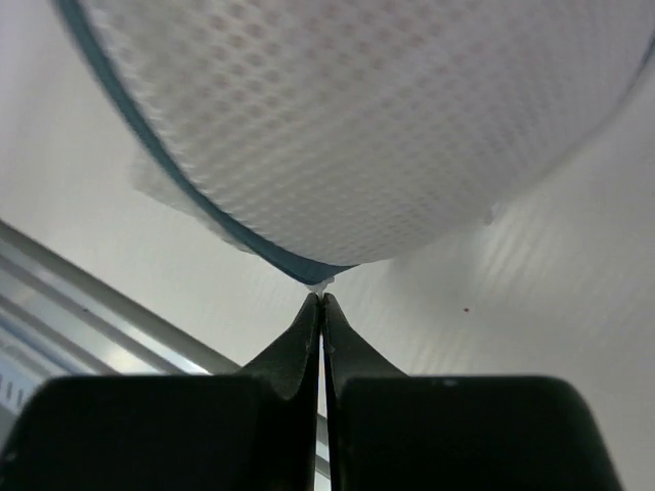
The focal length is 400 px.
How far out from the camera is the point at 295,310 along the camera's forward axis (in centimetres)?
21.4

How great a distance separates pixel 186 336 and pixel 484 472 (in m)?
0.236

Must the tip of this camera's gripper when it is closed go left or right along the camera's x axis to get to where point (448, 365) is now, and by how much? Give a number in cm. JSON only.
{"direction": "right", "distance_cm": 6.1}

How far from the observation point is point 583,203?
0.162 m

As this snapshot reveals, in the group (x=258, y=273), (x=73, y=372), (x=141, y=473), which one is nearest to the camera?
(x=141, y=473)

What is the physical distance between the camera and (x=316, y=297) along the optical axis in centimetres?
14.2

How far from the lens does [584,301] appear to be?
0.169m

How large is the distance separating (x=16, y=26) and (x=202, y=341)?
0.219m

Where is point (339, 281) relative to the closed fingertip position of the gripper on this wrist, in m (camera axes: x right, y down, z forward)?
(0.009, -0.003, 0.053)

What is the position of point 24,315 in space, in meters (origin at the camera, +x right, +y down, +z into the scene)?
(-0.215, 0.049, 0.282)

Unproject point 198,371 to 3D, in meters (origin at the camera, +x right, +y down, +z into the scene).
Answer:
(-0.077, 0.076, 0.242)

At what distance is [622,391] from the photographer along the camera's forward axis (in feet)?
0.559

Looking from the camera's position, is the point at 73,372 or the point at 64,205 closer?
the point at 64,205

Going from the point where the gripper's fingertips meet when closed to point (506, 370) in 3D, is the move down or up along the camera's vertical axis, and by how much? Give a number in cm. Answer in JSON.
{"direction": "down", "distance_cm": 3.7}

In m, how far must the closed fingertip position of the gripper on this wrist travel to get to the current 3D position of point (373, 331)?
0.063

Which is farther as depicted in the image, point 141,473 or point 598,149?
point 598,149

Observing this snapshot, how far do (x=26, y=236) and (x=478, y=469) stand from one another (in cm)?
32.5

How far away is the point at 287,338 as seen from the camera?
0.101 m

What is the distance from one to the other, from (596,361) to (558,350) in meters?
0.015

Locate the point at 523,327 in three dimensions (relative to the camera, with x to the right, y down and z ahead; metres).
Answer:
(0.089, 0.036, 0.179)

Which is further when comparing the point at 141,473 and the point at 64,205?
the point at 64,205

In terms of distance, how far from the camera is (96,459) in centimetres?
3.0

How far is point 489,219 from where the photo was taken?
6.86 inches

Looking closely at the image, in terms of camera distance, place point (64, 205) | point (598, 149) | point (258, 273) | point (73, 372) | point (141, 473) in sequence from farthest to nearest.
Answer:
point (73, 372)
point (64, 205)
point (258, 273)
point (598, 149)
point (141, 473)

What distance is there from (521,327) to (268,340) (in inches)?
5.05

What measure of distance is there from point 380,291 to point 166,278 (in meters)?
0.128

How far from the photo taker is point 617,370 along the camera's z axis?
170 millimetres
